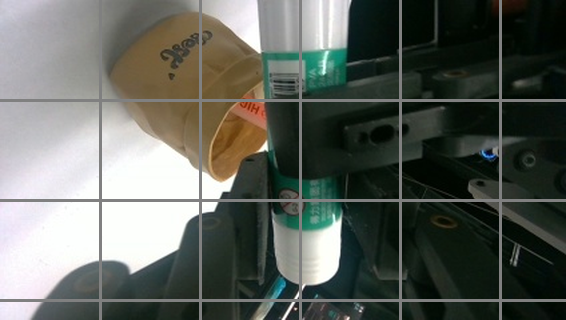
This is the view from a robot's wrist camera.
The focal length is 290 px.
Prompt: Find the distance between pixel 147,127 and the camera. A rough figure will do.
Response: 170 mm

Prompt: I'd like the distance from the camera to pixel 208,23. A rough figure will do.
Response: 165 mm

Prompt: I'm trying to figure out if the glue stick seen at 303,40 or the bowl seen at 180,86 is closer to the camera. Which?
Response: the glue stick

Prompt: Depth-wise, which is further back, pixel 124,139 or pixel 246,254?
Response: pixel 124,139

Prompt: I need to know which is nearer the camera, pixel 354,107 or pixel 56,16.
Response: pixel 354,107

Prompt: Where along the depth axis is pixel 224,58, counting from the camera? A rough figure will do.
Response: 151 mm

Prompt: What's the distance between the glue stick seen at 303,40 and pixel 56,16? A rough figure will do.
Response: 119 mm

